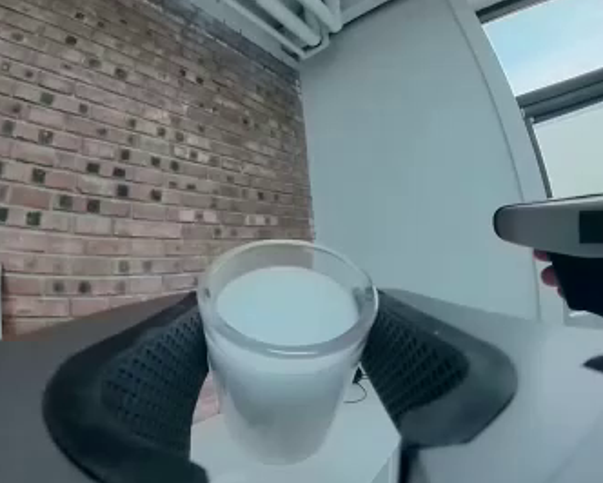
the spot at (231, 371) vs the spot at (527, 118) farther:
spot at (527, 118)
depth at the spot at (494, 93) (centimeters):
97
cup position in the image:
(286, 329)
